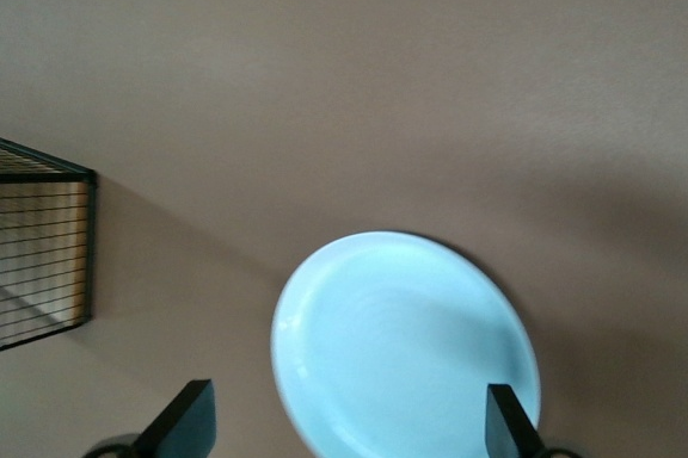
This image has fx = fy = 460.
[request] State whether the plate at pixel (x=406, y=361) appears left or right of the gripper. Tell me briefly.
[reply] Hmm, right.
[request] Going 7 in along the direction the fingers point: short of the plate still? Yes or no?
[reply] no
